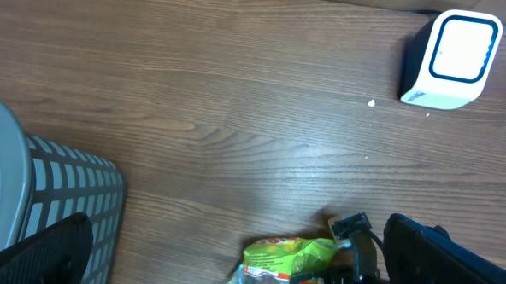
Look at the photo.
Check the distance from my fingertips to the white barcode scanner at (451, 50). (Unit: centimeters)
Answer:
43.9 centimeters
